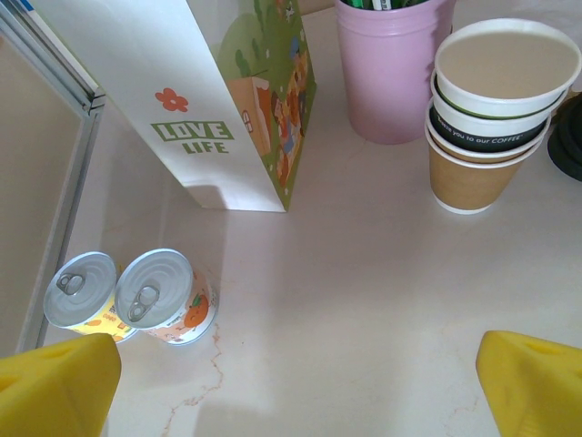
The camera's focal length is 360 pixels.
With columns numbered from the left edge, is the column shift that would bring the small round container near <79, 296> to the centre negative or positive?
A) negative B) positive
B
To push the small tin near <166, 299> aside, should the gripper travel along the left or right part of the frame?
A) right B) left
B
